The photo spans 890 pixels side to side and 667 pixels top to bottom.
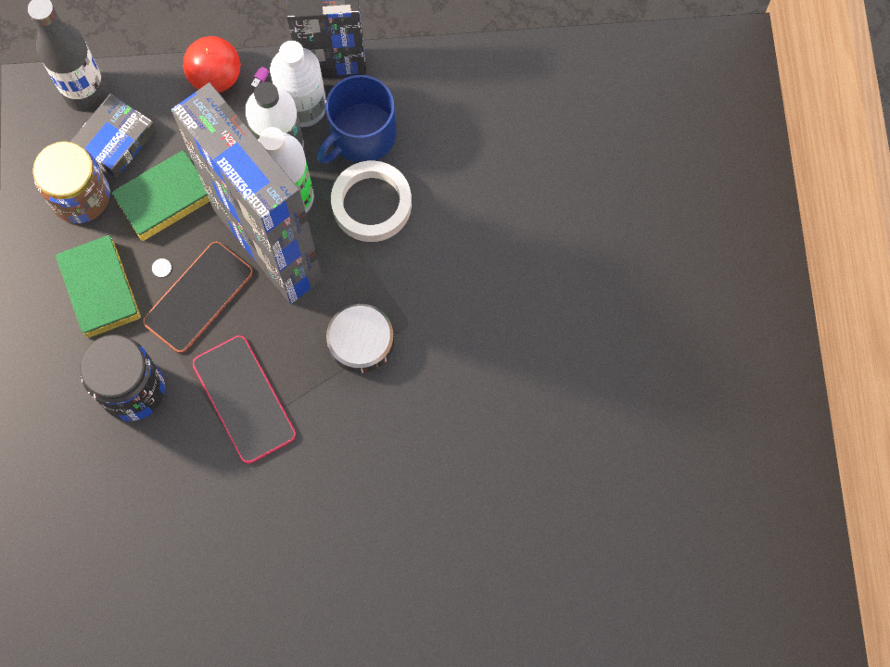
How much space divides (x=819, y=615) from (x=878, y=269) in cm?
44.8

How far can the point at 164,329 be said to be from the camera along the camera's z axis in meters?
1.886

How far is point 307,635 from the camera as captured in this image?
1787mm

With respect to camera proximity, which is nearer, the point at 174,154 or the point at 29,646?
the point at 29,646

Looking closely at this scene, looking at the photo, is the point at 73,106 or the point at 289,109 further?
the point at 73,106

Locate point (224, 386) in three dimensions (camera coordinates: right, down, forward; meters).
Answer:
(-0.280, 0.068, 1.865)

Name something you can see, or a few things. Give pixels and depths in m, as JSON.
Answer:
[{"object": "phone", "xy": [197, 296], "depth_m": 1.898}]

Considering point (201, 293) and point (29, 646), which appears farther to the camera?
point (201, 293)

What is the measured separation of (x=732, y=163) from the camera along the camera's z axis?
77.12 inches

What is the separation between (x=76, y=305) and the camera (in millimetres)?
1875

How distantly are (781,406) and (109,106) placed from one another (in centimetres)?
96.4

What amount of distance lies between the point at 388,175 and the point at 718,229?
0.440 metres

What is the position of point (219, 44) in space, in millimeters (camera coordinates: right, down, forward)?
(-298, -383, 1937)

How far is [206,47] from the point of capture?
1.931m

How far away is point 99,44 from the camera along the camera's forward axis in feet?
9.413

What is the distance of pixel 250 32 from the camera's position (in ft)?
9.434

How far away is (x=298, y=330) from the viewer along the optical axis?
1.894 m

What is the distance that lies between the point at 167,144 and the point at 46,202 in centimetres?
18.0
